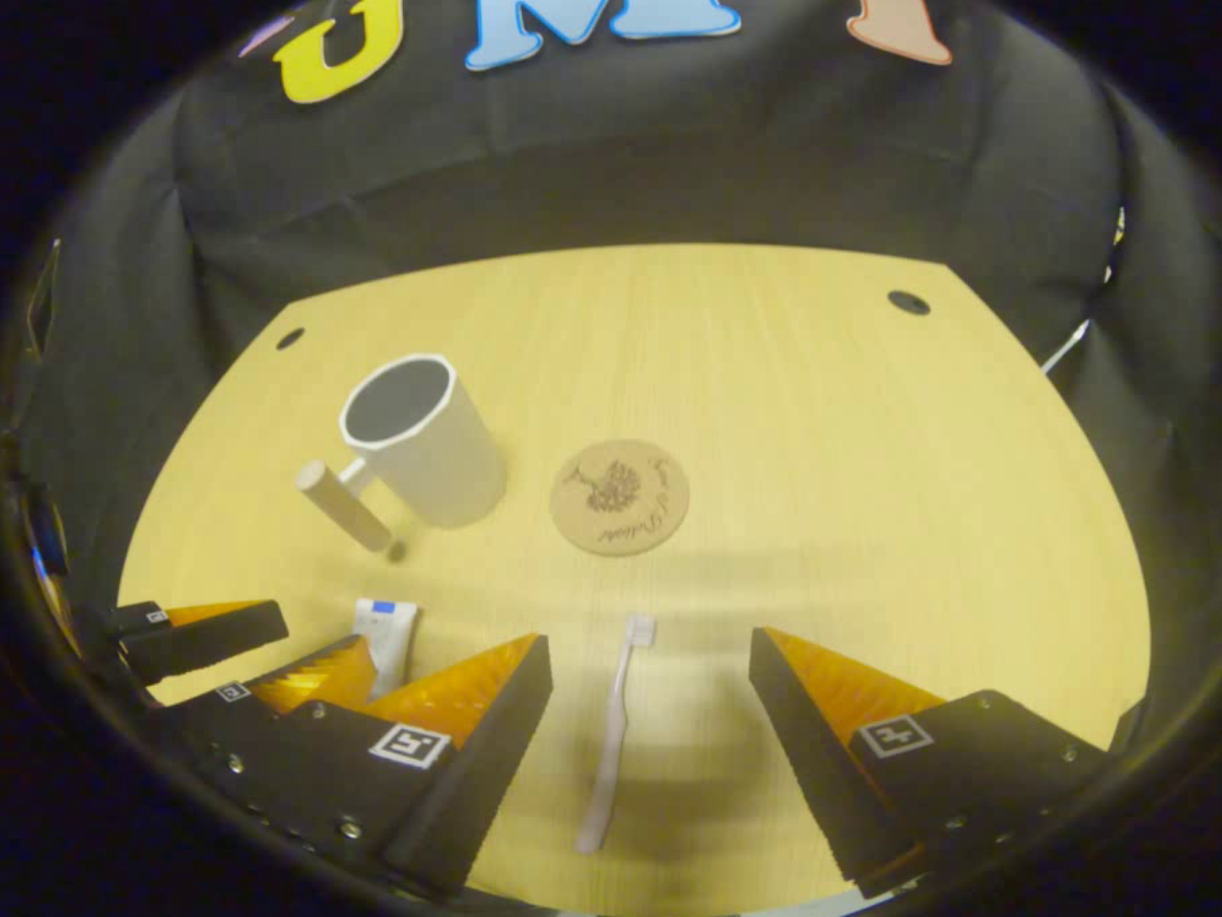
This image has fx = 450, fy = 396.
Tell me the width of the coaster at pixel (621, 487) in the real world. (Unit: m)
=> It's about 0.084 meters across.
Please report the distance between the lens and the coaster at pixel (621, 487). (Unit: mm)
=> It's roughly 271 millimeters from the lens.
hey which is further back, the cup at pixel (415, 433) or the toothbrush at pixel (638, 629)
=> The toothbrush is deeper.
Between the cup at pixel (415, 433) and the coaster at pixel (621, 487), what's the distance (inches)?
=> Somewhere around 5.0 inches.
